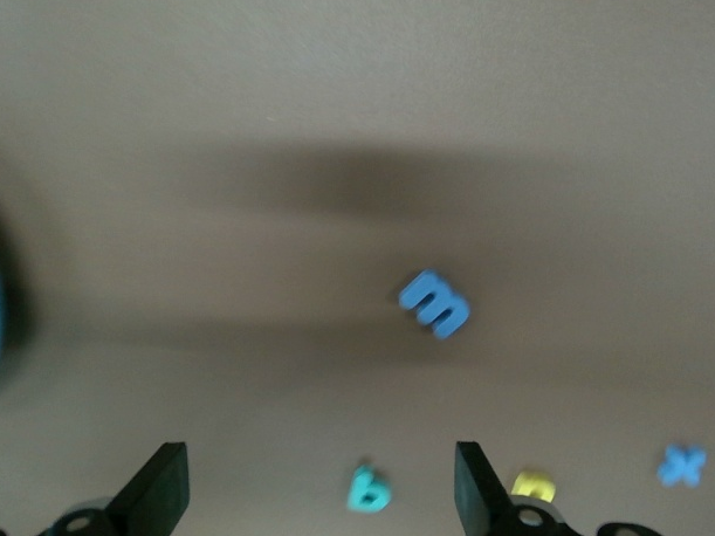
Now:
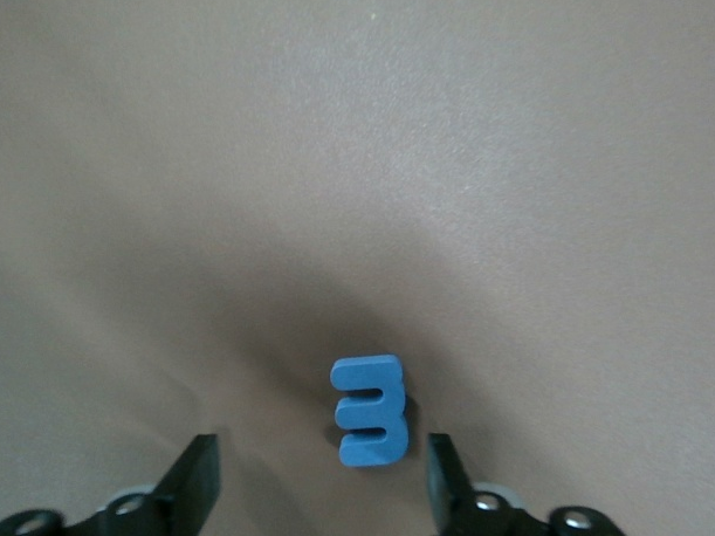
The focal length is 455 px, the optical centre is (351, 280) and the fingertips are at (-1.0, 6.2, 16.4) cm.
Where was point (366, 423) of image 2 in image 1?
[437, 311]
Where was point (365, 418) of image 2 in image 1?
[436, 309]
